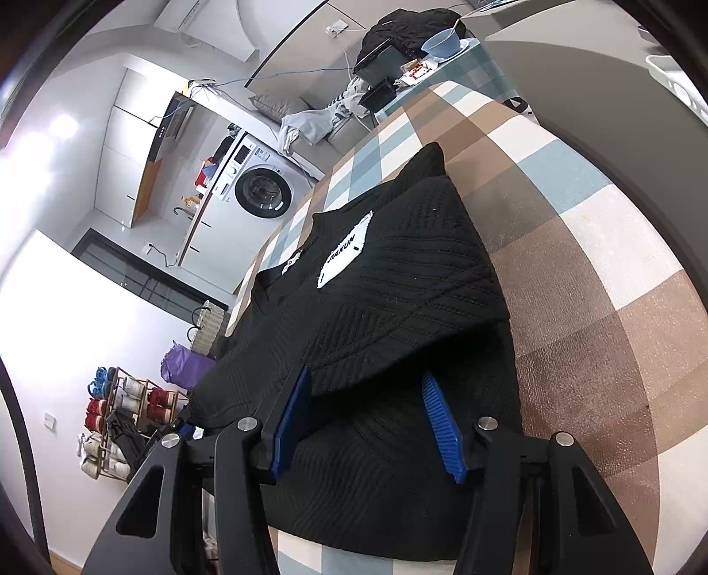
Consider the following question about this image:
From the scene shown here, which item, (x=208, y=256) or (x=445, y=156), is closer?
(x=445, y=156)

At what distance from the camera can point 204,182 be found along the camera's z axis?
7.364ft

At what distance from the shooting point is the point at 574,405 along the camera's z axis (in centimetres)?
8.0

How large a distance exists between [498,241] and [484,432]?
11.6 centimetres

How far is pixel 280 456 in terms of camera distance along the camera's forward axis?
0.068 meters

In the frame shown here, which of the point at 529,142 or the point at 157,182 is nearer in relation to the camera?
the point at 529,142

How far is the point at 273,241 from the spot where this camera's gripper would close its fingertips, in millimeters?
607

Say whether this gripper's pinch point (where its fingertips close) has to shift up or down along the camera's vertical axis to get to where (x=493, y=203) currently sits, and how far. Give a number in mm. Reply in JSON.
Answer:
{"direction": "up", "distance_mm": 106}

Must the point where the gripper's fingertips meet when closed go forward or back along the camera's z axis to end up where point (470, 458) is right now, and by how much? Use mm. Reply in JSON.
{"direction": "back", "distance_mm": 64}

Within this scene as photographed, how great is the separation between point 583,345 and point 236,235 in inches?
118.80

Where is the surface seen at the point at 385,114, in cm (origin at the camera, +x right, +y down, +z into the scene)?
(8.5, -76.1, 88.4)

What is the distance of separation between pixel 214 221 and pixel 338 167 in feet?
8.332

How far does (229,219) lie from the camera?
96.04 inches

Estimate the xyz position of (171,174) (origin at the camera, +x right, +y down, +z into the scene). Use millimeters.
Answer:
(-2285, -1567, 2343)

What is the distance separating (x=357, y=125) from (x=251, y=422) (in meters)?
1.861

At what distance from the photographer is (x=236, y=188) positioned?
2.069 metres

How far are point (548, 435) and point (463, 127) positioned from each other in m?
0.294

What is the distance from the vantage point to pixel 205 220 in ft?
8.000

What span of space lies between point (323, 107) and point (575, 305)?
101.18 inches

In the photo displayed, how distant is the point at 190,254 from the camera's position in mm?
2810

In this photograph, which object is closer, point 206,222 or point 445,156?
point 445,156

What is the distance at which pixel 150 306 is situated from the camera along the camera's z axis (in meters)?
1.939

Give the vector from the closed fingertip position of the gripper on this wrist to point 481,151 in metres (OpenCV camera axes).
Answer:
(0.102, -0.173, 0.066)

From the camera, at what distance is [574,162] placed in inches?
4.63

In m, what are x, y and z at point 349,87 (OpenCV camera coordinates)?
(-0.094, -1.392, 1.322)

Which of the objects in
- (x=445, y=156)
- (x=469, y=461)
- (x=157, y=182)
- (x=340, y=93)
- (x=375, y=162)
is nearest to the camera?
(x=469, y=461)

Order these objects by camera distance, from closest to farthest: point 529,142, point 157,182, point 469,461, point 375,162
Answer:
1. point 469,461
2. point 529,142
3. point 375,162
4. point 157,182
